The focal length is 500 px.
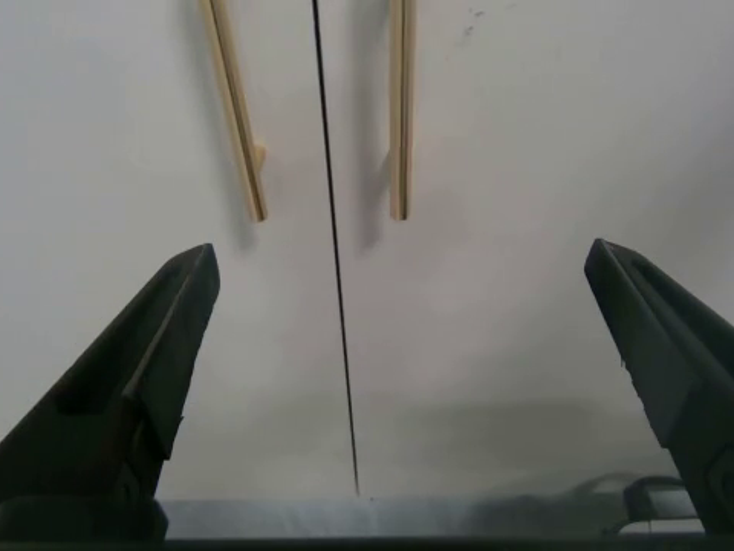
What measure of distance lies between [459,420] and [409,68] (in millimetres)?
359

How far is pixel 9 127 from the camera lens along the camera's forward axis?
0.839ft

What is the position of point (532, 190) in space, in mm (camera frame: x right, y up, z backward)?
(98, 50, -295)

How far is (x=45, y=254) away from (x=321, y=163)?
190 millimetres

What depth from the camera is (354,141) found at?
0.269 metres

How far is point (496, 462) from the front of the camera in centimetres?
56.0

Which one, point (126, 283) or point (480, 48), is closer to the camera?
point (480, 48)

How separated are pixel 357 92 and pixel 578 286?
0.214 meters

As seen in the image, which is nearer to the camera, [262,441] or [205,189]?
[205,189]

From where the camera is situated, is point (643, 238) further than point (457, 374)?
No

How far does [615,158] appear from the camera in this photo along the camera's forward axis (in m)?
0.280

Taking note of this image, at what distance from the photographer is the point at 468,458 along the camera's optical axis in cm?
54.8

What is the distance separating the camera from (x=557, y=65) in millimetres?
242

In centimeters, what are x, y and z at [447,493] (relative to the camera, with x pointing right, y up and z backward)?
(10.0, -27.1, -61.6)

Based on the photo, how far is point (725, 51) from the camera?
0.786 feet

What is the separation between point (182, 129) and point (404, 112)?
4.56 inches

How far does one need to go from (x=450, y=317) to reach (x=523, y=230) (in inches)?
3.61

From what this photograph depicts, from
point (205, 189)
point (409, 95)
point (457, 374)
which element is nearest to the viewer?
point (409, 95)

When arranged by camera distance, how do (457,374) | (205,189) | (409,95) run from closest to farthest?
(409,95)
(205,189)
(457,374)

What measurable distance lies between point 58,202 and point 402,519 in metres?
0.627

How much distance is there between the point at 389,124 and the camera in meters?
0.262

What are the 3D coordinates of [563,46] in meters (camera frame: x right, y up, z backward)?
(0.093, 0.109, -0.236)

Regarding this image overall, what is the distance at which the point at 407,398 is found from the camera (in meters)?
0.455
